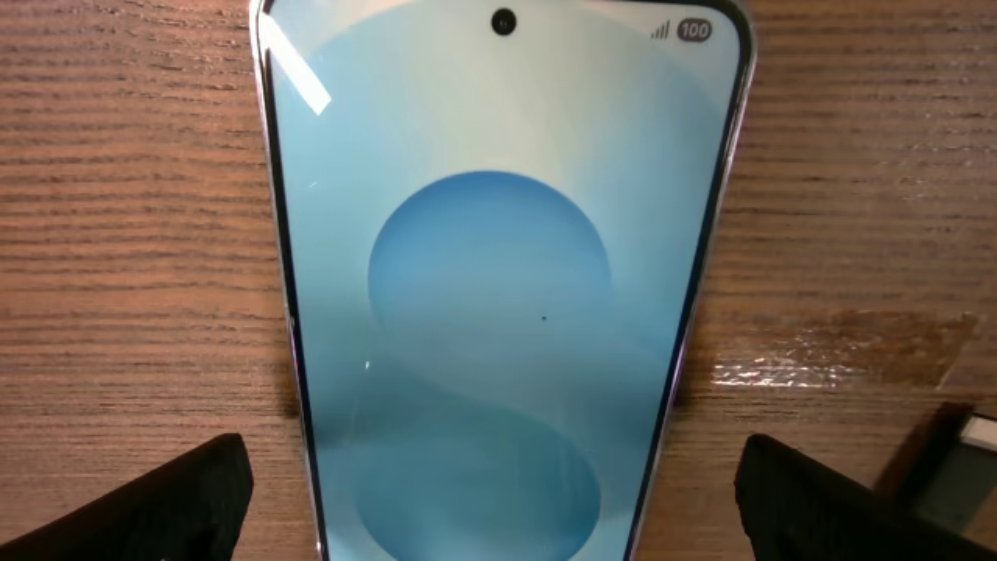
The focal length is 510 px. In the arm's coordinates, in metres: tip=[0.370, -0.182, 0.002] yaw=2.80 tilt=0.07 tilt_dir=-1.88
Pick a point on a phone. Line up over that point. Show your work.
Phone: pixel (500, 131)
Spot straight below the gripper: (495, 435)
Error right in the picture ≈ 0.000 m
Error up in the picture ≈ 0.059 m
Picture right, in the arm's axes = (cos(yaw), sin(yaw)) = (cos(2.80), sin(2.80)) = (-0.942, 0.335)
Picture up, in the arm's axes = (-sin(yaw), cos(yaw)) = (-0.335, -0.942)
Move = error right × picture right + error up × picture up = 0.000 × (-0.942, 0.335) + 0.059 × (-0.335, -0.942) = (-0.020, -0.056) m
New position = tip + move = (0.370, -0.182) + (-0.020, -0.056) = (0.350, -0.238) m
Length of the move = √((-0.020)² + (-0.056)²) = 0.059 m
Lined up already (within 0.02 m)? 0.059 ≥ 0.02, so no
